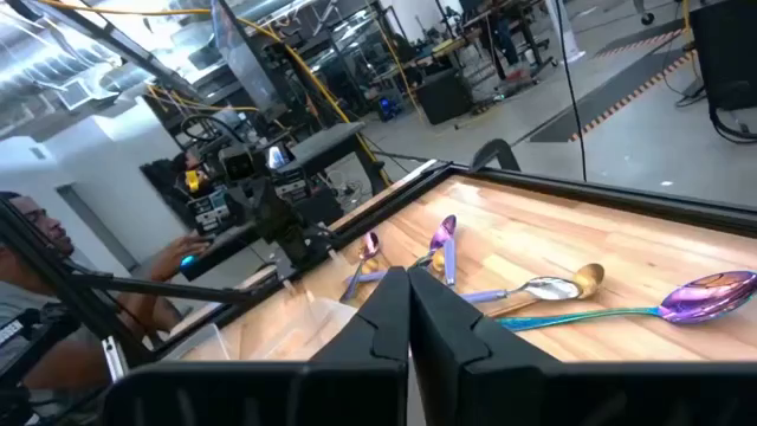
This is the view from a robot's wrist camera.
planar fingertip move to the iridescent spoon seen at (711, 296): Right by 9.4 in and down by 3.9 in.
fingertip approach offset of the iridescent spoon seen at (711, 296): 5.8 in.
